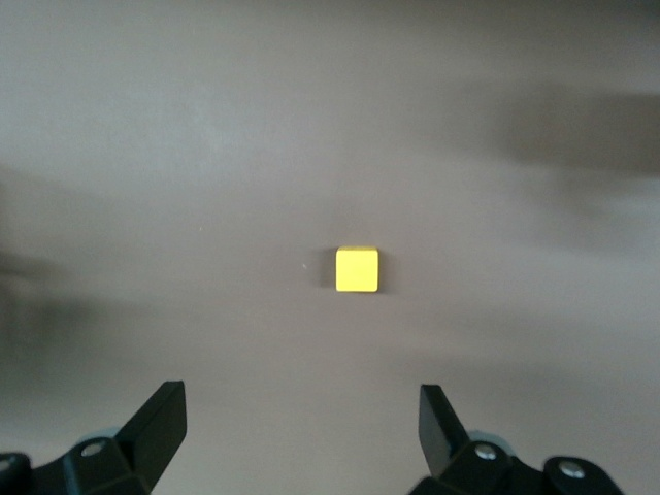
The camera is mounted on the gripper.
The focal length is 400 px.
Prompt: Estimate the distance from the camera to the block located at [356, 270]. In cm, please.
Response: 48.0 centimetres.

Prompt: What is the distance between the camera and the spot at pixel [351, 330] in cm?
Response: 53.4 centimetres.

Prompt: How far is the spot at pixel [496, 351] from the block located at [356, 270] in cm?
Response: 22.0 centimetres.

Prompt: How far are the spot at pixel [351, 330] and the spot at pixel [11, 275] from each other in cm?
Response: 48.9 centimetres.

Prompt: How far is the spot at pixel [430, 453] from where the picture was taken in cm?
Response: 12.9 centimetres.

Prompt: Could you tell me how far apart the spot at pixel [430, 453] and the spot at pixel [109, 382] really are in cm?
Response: 58.1 centimetres.

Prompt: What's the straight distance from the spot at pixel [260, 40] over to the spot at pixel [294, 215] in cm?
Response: 22.3 centimetres.

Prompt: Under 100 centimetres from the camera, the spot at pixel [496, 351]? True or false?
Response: True.

